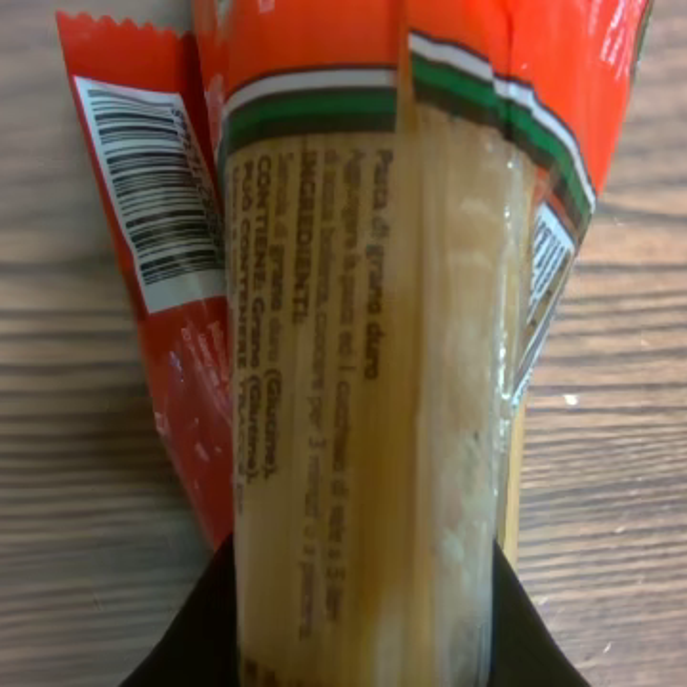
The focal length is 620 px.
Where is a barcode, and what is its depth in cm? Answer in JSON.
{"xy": [142, 136], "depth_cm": 11.3}
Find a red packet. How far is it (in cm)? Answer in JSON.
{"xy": [134, 69], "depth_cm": 11.3}
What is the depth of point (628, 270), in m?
0.145
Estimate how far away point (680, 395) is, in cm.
15.5
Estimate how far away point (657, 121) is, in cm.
13.7
